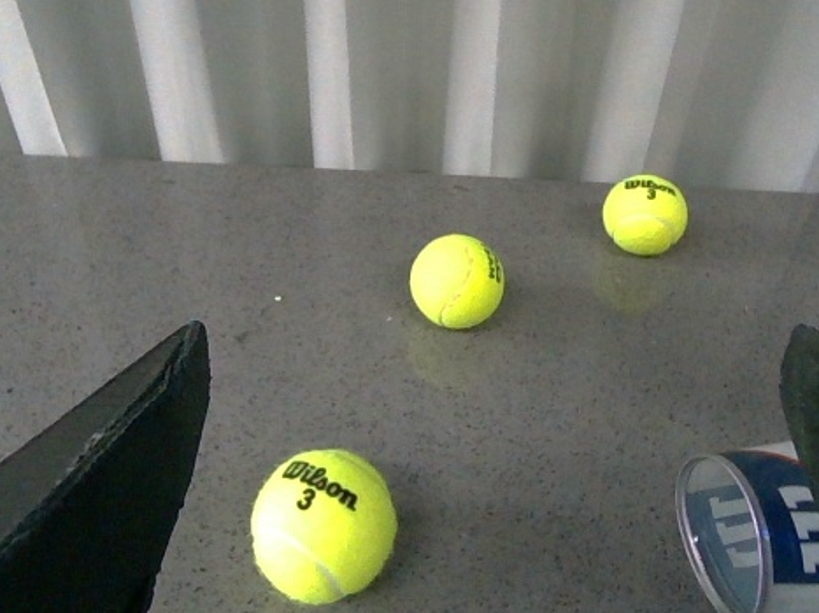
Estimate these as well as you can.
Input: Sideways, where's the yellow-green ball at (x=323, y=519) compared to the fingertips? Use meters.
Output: left 0.054
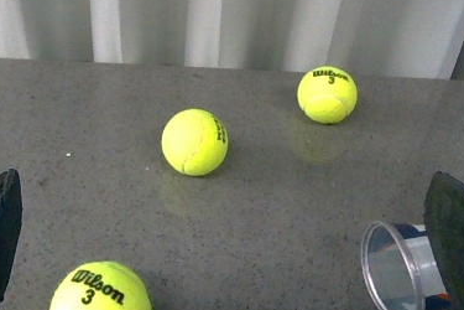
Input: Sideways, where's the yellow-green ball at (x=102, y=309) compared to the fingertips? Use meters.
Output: left 0.054
